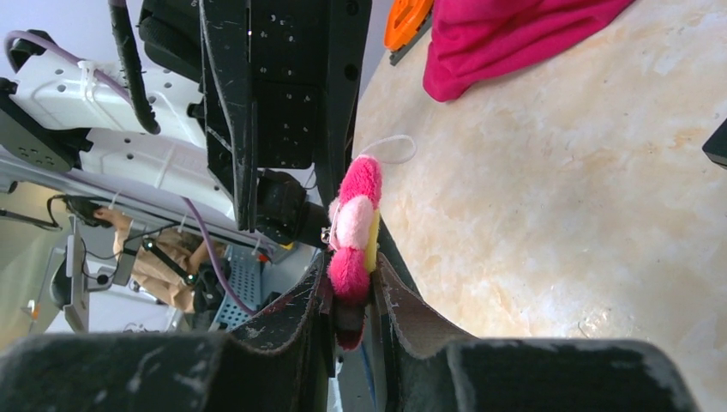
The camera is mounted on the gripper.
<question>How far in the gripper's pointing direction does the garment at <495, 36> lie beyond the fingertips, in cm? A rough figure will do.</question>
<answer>26 centimetres along the approach axis.</answer>
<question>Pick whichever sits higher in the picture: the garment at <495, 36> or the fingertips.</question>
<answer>The garment at <495, 36> is higher in the picture.</answer>
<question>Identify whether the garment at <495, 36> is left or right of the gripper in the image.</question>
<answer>My answer: right.</answer>
